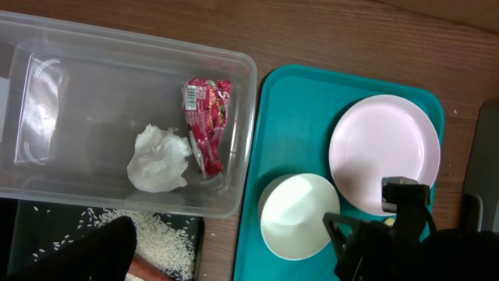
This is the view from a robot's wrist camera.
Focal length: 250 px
1. Estimate where the red snack wrapper is relative to the camera in 3D, returning x, y, z in m with axes x right, y up, z backward.
(-0.061, 0.067, -0.356)
